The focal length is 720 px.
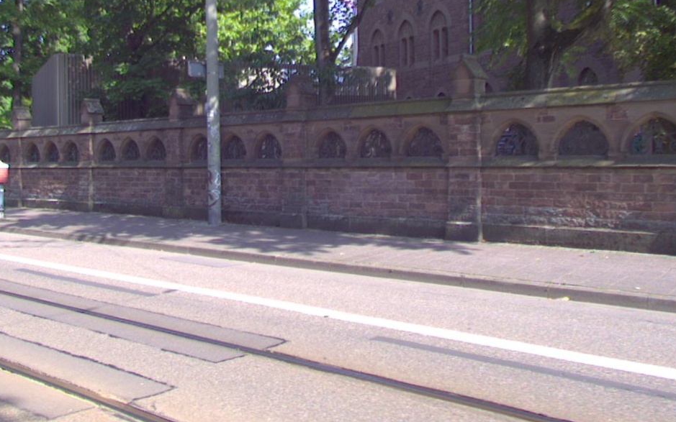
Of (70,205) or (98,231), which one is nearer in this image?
(98,231)

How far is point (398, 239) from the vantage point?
11.9 m

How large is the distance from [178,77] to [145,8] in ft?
8.67

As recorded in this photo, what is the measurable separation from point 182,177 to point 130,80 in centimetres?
807

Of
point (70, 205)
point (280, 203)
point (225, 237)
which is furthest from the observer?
point (70, 205)

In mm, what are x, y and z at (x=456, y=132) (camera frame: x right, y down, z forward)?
(1845, -1217, 11552)

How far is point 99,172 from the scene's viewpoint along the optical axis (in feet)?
57.4

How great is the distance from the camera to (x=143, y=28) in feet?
73.1

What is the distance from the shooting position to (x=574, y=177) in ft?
34.7

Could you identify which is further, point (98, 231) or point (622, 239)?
point (98, 231)

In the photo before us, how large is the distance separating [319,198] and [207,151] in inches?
109

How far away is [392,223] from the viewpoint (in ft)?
40.9

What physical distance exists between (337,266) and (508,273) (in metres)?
2.31

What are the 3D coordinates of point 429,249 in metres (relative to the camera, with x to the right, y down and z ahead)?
(1.31, 0.53, 10.81)

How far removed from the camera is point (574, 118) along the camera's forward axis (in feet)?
34.8

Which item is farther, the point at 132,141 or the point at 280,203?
the point at 132,141

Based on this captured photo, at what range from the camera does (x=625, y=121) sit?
10.2 metres

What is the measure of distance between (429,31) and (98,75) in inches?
775

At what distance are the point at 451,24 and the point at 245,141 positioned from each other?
2285cm

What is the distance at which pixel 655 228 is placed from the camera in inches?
396

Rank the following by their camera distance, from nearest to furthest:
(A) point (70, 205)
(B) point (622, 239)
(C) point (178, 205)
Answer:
(B) point (622, 239), (C) point (178, 205), (A) point (70, 205)

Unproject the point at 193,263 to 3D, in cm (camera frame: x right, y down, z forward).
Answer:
(-215, 75, 1058)

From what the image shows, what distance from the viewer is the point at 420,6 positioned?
37.0 meters
